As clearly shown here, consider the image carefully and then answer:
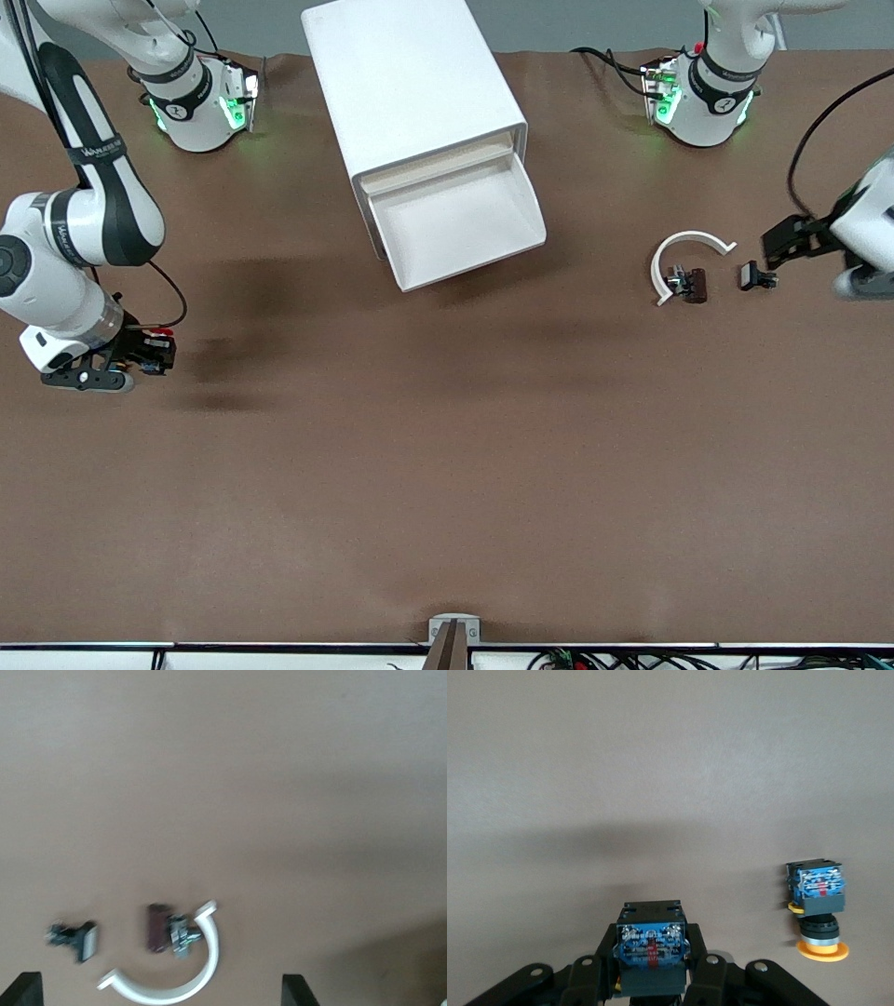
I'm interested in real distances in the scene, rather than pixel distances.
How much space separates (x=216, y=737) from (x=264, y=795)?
9.6 cm

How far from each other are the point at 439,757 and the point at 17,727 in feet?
1.737

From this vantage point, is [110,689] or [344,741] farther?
[344,741]

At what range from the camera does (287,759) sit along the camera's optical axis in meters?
0.516

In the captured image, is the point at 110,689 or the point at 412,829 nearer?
the point at 110,689

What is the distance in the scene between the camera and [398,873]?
56.1 centimetres

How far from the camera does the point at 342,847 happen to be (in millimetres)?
548

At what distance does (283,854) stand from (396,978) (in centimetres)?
25.1

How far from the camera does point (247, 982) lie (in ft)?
1.923

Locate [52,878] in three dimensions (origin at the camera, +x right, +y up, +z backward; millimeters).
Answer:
(-233, -56, -534)

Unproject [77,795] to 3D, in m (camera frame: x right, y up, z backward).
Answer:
(-0.189, 0.055, -0.510)

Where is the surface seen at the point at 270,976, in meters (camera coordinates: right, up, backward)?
(0.067, -0.198, -0.586)

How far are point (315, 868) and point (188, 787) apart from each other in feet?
0.654

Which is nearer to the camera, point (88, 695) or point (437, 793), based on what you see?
point (88, 695)

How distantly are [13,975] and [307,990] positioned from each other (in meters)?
0.551

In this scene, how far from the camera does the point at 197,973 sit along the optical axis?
578 mm

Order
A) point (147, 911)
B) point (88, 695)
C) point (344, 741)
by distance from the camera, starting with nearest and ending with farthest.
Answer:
1. point (88, 695)
2. point (344, 741)
3. point (147, 911)

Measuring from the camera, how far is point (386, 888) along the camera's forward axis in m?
0.565

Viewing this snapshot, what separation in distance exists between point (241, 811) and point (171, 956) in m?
0.228

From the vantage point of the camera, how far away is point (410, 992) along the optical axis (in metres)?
0.605

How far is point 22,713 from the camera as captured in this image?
0.482m

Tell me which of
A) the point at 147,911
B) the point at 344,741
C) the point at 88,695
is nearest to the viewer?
the point at 88,695

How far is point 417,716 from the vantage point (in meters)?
0.514
